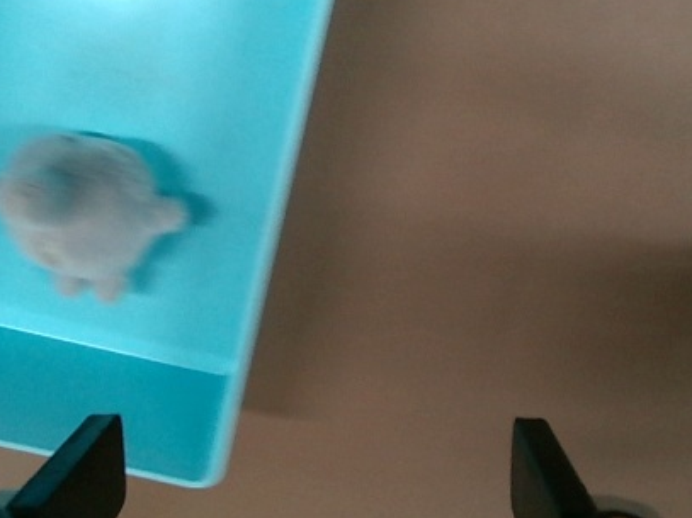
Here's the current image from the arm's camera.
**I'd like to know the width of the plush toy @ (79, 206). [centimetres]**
approximately 9.0 cm

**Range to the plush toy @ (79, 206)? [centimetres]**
approximately 35.5 cm

